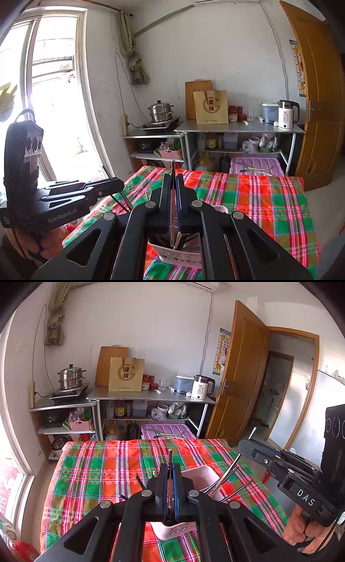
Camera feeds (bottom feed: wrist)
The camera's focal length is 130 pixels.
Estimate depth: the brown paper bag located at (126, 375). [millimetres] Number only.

1055

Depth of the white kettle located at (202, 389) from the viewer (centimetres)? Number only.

115.4

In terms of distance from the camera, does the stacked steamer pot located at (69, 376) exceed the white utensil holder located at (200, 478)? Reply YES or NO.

YES

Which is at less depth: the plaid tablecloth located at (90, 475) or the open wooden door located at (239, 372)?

plaid tablecloth

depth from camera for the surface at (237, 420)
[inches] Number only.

64.0

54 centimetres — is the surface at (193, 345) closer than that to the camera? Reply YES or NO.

NO

